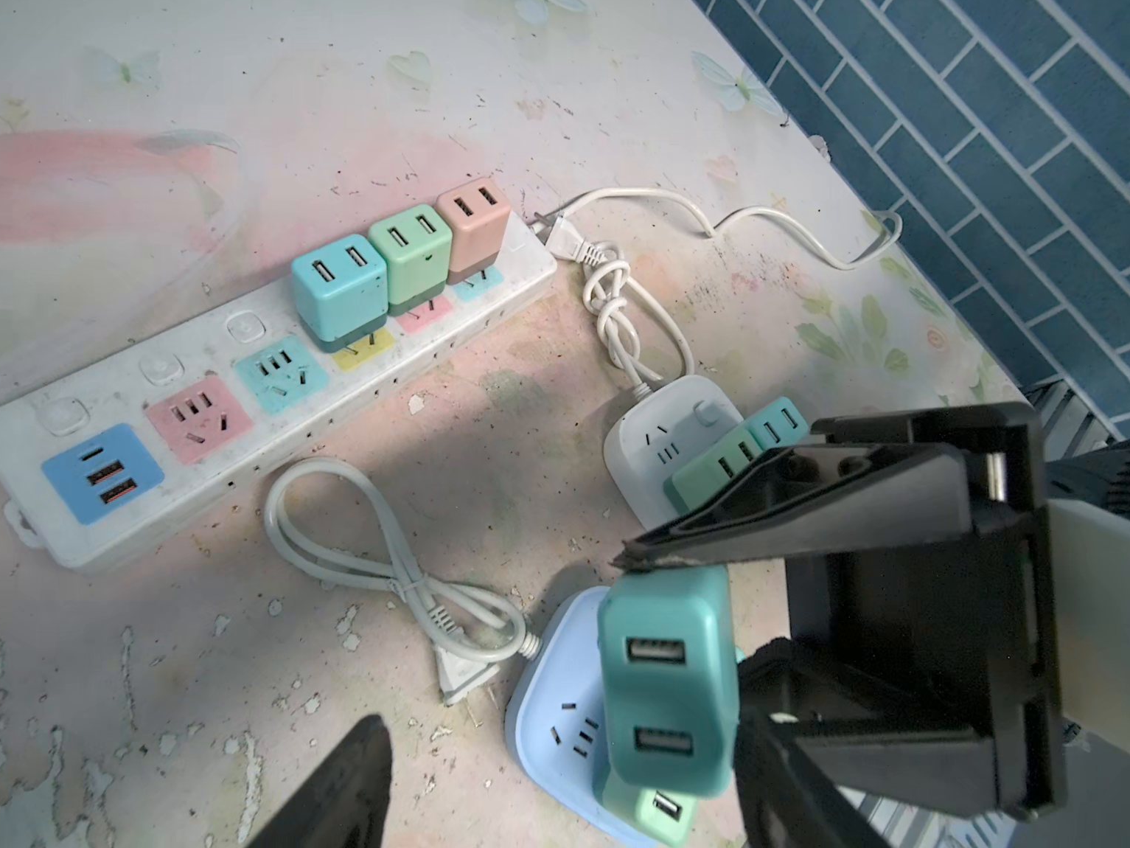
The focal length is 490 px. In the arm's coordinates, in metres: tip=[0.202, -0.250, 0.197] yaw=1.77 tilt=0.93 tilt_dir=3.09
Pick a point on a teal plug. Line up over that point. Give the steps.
Teal plug: pixel (668, 676)
Where the gripper would land: (449, 692)
Offset right in the image ≈ 0.025 m
Offset up in the image ≈ 0.007 m
Image right, in the arm's axes = (cos(yaw), sin(yaw)) = (cos(1.77), sin(1.77)) = (-0.198, 0.980)
Image up, in the arm's axes = (-sin(yaw), cos(yaw)) = (-0.980, -0.198)
Move = offset right × image right + offset up × image up = 0.025 × (-0.198, 0.980) + 0.007 × (-0.980, -0.198) = (-0.012, 0.023) m
Target = tip + move = (0.202, -0.250) + (-0.012, 0.023) = (0.190, -0.227) m
Length of the move = √((-0.012)² + 0.023²) = 0.026 m
Lined up already (within 0.02 m)? 0.026 ≥ 0.02, so no
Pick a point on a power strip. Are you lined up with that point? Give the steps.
Power strip: pixel (10, 453)
Where the gripper would land: (449, 692)
Offset right in the image ≈ -0.197 m
Offset up in the image ≈ 0.090 m
Image right, in the arm's axes = (cos(yaw), sin(yaw)) = (cos(1.77), sin(1.77)) = (-0.198, 0.980)
Image up, in the arm's axes = (-sin(yaw), cos(yaw)) = (-0.980, -0.198)
Move = offset right × image right + offset up × image up = -0.197 × (-0.198, 0.980) + 0.090 × (-0.980, -0.198) = (-0.049, -0.211) m
Target = tip + move = (0.202, -0.250) + (-0.049, -0.211) = (0.153, -0.461) m
Length of the move = √((-0.049)² + (-0.211)²) = 0.217 m
Lined up (within 0.02 m)? 0.217 ≥ 0.02, so no
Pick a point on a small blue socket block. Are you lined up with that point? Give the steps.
Small blue socket block: pixel (544, 697)
Where the gripper would land: (449, 692)
Offset right in the image ≈ 0.045 m
Offset up in the image ≈ -0.002 m
Image right, in the arm's axes = (cos(yaw), sin(yaw)) = (cos(1.77), sin(1.77)) = (-0.198, 0.980)
Image up, in the arm's axes = (-sin(yaw), cos(yaw)) = (-0.980, -0.198)
Move = offset right × image right + offset up × image up = 0.045 × (-0.198, 0.980) + (-0.002) × (-0.980, -0.198) = (-0.007, 0.044) m
Target = tip + move = (0.202, -0.250) + (-0.007, 0.044) = (0.195, -0.206) m
Length of the move = √((-0.007)² + 0.044²) = 0.045 m
Lined up (within 0.02 m)? 0.045 ≥ 0.02, so no
